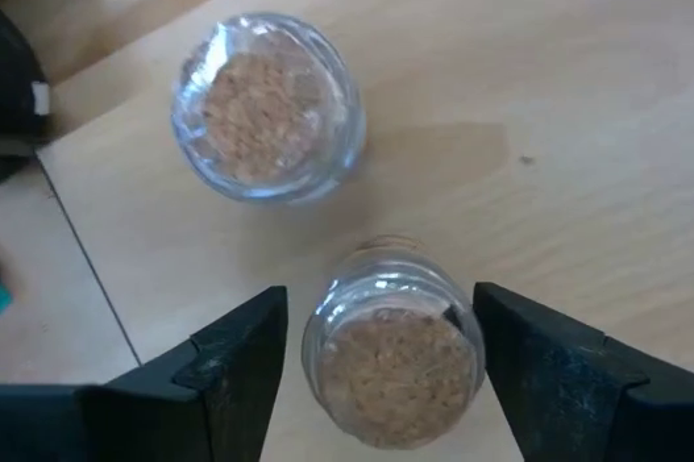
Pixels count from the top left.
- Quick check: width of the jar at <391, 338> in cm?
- 3.6 cm
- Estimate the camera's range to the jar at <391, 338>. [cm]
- 7.8 cm
